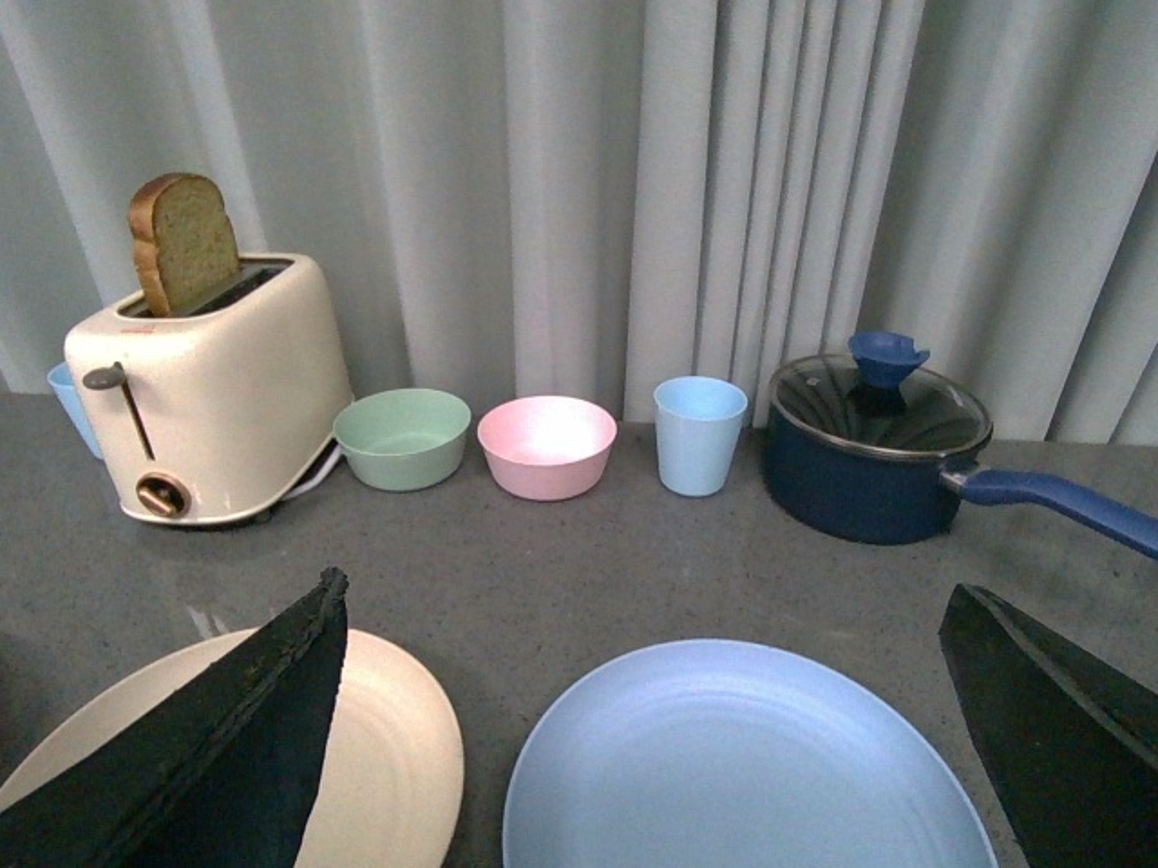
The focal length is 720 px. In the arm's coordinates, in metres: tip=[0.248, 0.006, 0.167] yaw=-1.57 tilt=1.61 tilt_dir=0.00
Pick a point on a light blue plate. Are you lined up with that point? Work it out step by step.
Light blue plate: at (751, 762)
Going straight down, the gripper lands: below the image
Error right in the image ≈ 0.075 m
Error up in the image ≈ 0.180 m
Image right, in the arm's axes = (cos(yaw), sin(yaw)) = (cos(-1.57), sin(-1.57)) = (0.001, -1.000)
Image up, in the arm's axes = (-sin(yaw), cos(yaw)) = (1.000, 0.001)
Move = error right × image right + error up × image up = 0.075 × (0.001, -1.000) + 0.180 × (1.000, 0.001) = (0.180, -0.075) m
Goal = tip + move = (0.248, 0.006) + (0.180, -0.075) = (0.428, -0.069) m
Distance to move = √(0.180² + (-0.075)²) = 0.195 m
Lined up (within 0.02 m)? 0.195 ≥ 0.02, so no
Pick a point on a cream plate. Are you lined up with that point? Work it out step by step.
Cream plate: at (389, 733)
Going straight down, the gripper lands: below the image
Error right in the image ≈ -0.118 m
Error up in the image ≈ 0.191 m
Image right, in the arm's axes = (cos(yaw), sin(yaw)) = (cos(-1.57), sin(-1.57)) = (0.001, -1.000)
Image up, in the arm's axes = (-sin(yaw), cos(yaw)) = (1.000, 0.001)
Move = error right × image right + error up × image up = -0.118 × (0.001, -1.000) + 0.191 × (1.000, 0.001) = (0.191, 0.118) m
Goal = tip + move = (0.248, 0.006) + (0.191, 0.118) = (0.439, 0.124) m
Distance to move = √(0.191² + 0.118²) = 0.225 m
Lined up (within 0.02 m)? 0.225 ≥ 0.02, so no
